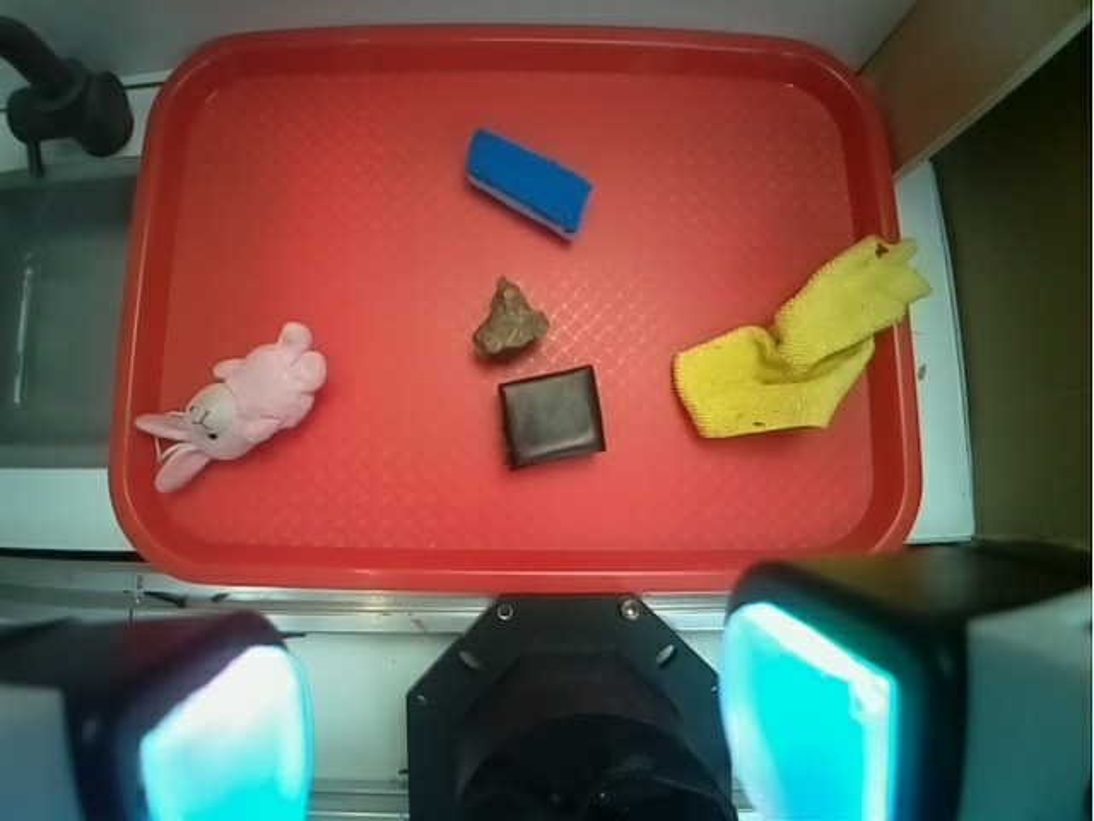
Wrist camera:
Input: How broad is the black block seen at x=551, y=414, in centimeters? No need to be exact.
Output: 5 cm
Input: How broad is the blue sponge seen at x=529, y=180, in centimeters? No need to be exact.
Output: 3 cm
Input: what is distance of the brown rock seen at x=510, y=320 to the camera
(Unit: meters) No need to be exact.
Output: 0.30 m
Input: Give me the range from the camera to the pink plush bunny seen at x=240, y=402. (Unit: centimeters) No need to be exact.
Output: 28 cm
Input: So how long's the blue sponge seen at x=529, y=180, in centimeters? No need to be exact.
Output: 7 cm
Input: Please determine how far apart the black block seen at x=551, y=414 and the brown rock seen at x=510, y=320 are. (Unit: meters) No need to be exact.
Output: 0.05 m
